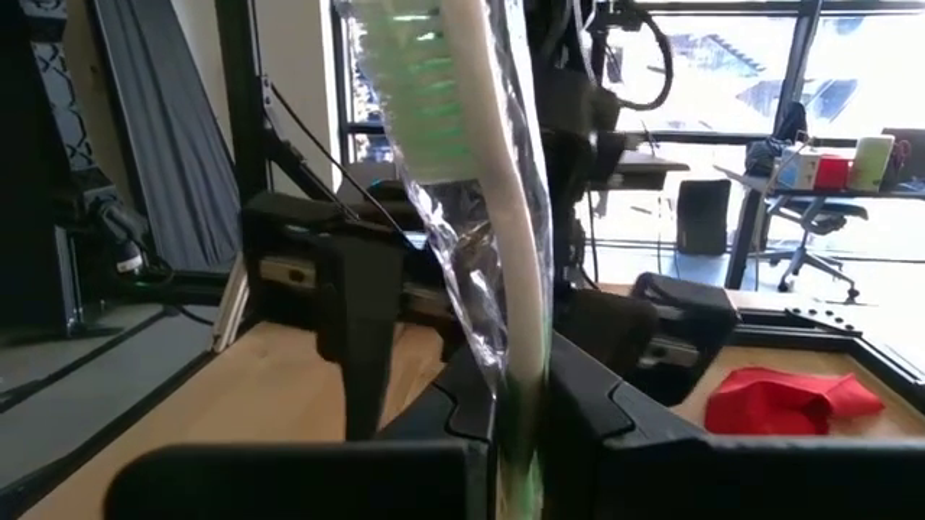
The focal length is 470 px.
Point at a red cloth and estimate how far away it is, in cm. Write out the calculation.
Position in the image: (766, 402)
Edge pixels: (708, 401), (880, 401)
Size in the image = 880 - 708 = 172 px
Actual size ≈ 16.2 cm
Distance = focal length · actual size / size in the image = 470 · 16.2 / 172 = 44.3 cm
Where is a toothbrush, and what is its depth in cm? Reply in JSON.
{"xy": [428, 38], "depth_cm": 6.9}
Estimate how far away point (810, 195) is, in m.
1.970
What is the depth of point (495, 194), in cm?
7.4
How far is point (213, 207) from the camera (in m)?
2.785
